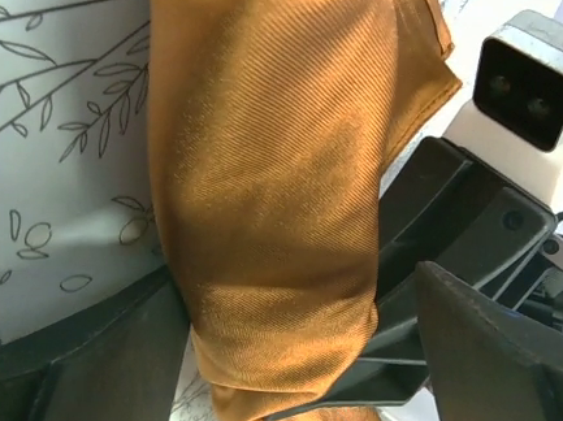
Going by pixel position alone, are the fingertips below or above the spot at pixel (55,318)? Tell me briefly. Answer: The fingertips appear above the spot at pixel (55,318) in the picture.
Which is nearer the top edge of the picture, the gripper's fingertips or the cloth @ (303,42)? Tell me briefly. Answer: The cloth @ (303,42) is nearer the top of the picture than the gripper's fingertips.
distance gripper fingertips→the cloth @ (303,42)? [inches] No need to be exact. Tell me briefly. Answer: The fingertips are 3 inches from the cloth @ (303,42).
